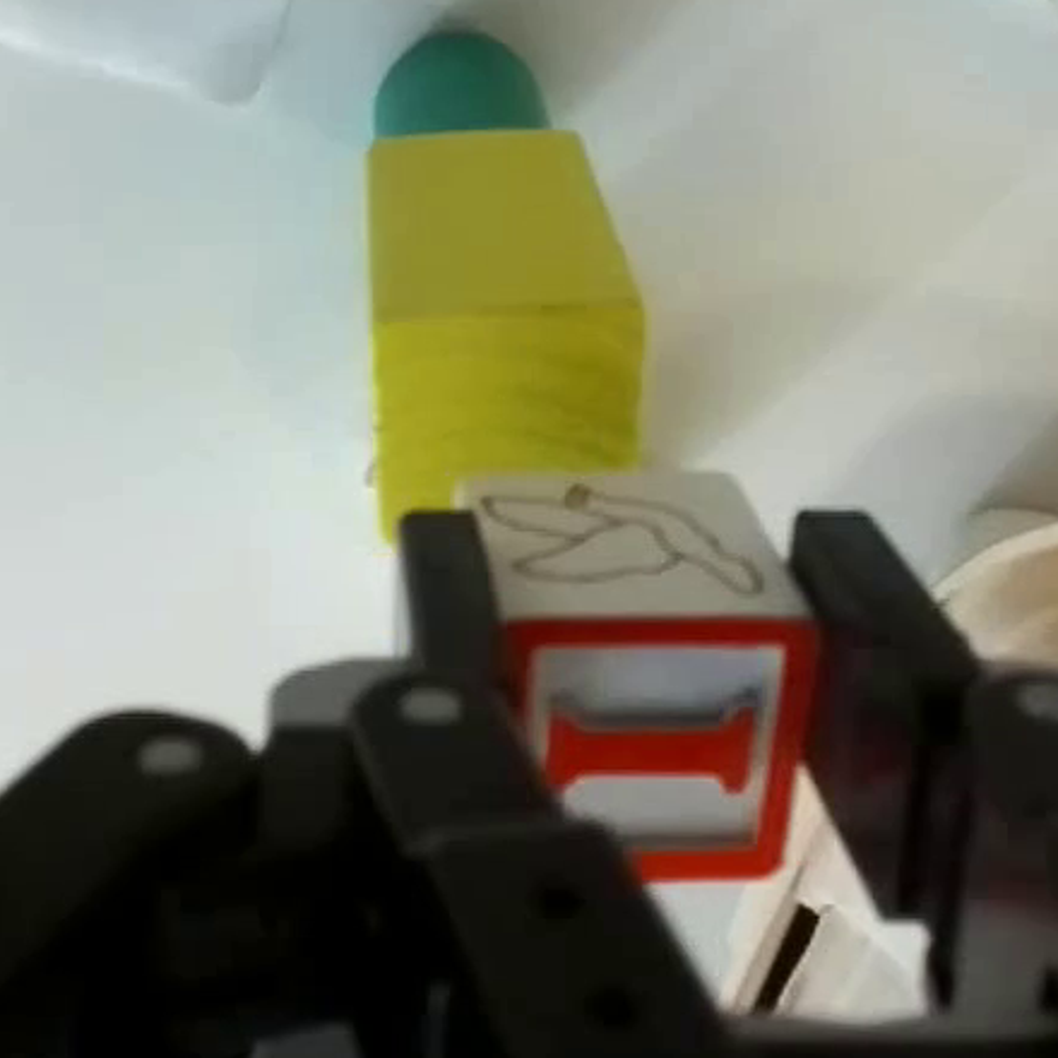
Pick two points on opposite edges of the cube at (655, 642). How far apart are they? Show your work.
Actual span ≈ 3.9 cm
Edges: (612, 473), (715, 879)
Apparent span = √((715 - 612)² + (879 - 473)²) = 419 px
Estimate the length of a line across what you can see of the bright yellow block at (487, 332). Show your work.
Actual span ≈ 2.9 cm
Edges: (372, 337), (644, 327)
Apparent span = √((644 - 372)² + (337 - 327)²) = 272 px
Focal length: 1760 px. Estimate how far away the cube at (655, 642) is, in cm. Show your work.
Depth = focal length × actual span / apparent span = 1760 × 3.9 / 419 = 16.4 cm
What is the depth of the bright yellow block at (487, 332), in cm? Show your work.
Depth = focal length × actual span / apparent span = 1760 × 2.9 / 272 = 18.8 cm
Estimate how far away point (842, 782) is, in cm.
15.1
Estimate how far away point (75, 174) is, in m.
0.307
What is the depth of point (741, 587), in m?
0.154
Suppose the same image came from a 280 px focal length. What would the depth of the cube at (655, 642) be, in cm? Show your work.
Depth = focal length × actual span / apparent span = 280 × 3.9 / 419 = 2.6 cm
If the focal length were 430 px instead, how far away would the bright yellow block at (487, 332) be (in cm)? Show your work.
Depth = focal length × actual span / apparent span = 430 × 2.9 / 272 = 4.6 cm
